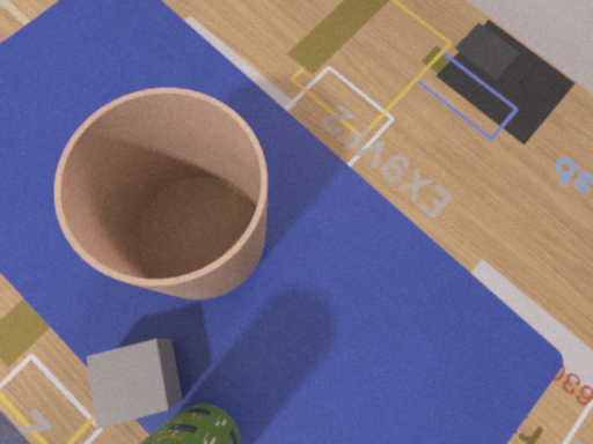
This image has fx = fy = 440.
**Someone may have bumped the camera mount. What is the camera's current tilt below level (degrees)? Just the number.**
75

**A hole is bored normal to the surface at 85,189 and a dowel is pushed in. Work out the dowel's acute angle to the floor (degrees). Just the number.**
1

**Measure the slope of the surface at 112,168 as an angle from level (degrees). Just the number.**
88

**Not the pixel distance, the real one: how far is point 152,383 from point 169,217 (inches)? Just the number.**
4.8

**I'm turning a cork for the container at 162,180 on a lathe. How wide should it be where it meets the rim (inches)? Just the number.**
3.9

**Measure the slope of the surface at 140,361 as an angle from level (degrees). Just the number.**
0

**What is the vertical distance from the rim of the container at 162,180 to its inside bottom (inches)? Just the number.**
4.6

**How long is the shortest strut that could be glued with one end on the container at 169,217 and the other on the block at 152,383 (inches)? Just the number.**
1.1

